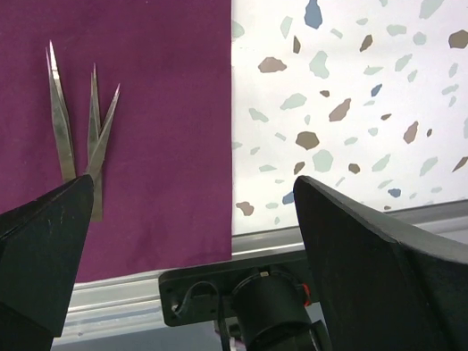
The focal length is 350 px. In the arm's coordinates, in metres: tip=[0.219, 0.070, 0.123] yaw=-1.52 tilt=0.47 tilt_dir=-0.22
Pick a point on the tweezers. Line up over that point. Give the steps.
Tweezers: at (98, 132)
Spot straight below the gripper: (173, 101)
Offset right in the picture: about -0.053 m
Offset up in the picture: about -0.017 m
Picture right, in the arm's axes = (cos(yaw), sin(yaw)) = (cos(-1.52), sin(-1.52)) = (0.051, -0.999)
Picture up, in the arm's axes = (-sin(yaw), cos(yaw)) = (0.999, 0.051)
Move = offset right * picture right + offset up * picture up = -0.053 * (0.051, -0.999) + (-0.017) * (0.999, 0.051) = (-0.020, 0.052) m
Target = tip + move = (0.219, 0.070) + (-0.020, 0.052) = (0.199, 0.122) m
Distance to move = sqrt((-0.020)^2 + 0.052^2) = 0.056 m
Lined up before moving (within 0.02 m)? 0.056 >= 0.02, so no
